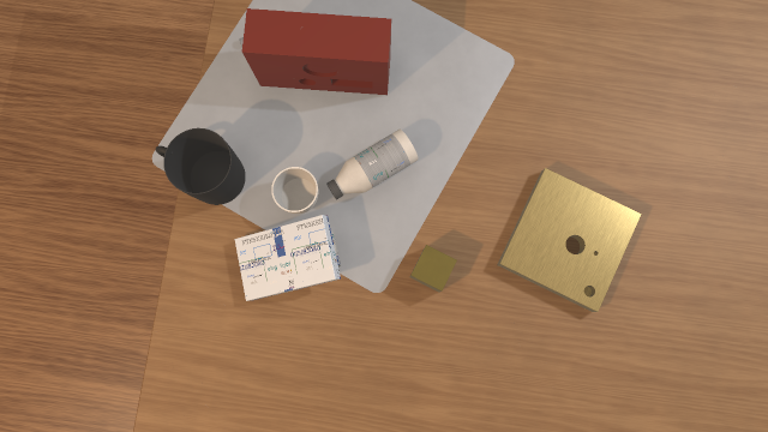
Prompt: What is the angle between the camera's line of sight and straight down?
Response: About 9 degrees

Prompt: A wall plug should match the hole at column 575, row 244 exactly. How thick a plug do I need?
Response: About 3.0 centimeters

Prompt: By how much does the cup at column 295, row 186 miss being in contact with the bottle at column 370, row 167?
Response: About 1.4 centimeters

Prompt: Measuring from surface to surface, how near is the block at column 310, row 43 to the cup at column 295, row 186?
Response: About 14.2 centimeters

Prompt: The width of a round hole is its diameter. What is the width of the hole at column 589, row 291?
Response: About 1.7 centimeters

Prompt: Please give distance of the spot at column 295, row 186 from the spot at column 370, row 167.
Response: About 12.9 centimeters

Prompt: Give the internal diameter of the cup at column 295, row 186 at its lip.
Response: About 6.5 centimeters

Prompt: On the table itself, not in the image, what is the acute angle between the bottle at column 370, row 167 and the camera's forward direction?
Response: About 58 degrees

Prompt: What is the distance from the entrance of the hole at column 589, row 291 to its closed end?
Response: About 1.7 centimeters

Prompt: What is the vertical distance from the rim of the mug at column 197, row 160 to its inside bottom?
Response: About 11.0 centimeters

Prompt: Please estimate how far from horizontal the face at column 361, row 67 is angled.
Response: About 90 degrees

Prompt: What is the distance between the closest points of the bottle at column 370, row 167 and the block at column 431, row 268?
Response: About 11.9 centimeters

